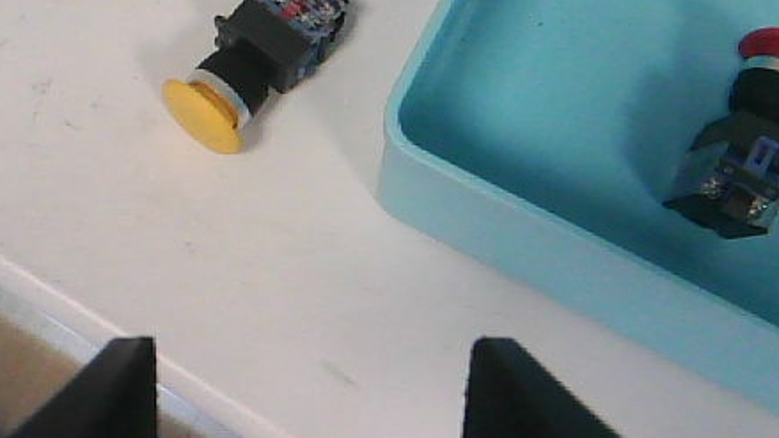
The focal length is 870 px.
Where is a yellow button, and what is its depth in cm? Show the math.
Location: (196, 105)
Edges: (170, 80), (240, 150)
Span in pixels = sqrt((240 - 170)^2 + (150 - 80)^2) = 99 px
Actual span ≈ 3.8 cm
Distance = focal length * actual span / span in pixels = 870 * 3.8 / 99 = 33.4 cm
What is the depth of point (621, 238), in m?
0.355
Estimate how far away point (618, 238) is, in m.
0.355
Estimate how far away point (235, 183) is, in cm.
35.7
